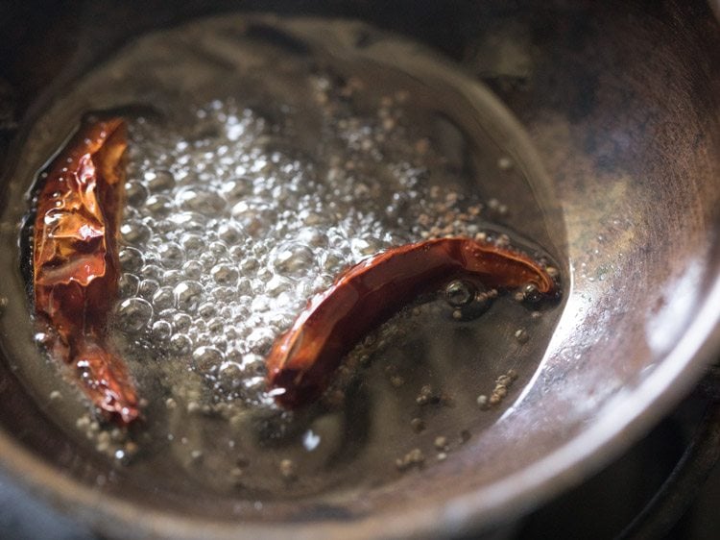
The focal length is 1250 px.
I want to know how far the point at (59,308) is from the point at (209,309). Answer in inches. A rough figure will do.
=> Approximately 1 in.
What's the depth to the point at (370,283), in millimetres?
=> Approximately 225 mm.
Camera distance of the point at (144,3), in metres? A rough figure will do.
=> Approximately 0.27 m.
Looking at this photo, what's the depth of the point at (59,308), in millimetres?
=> Approximately 224 mm.
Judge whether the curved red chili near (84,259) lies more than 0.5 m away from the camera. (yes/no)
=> No.
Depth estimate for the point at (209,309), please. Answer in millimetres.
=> Approximately 230 mm.
